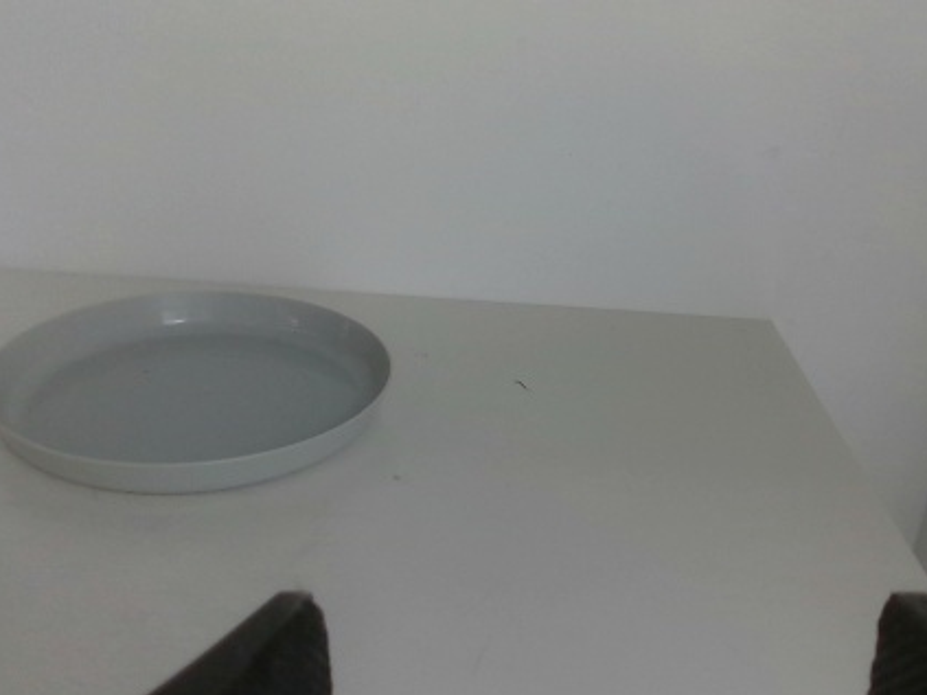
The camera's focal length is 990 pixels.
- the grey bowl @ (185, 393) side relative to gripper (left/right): left
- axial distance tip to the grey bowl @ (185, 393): 36.6 centimeters
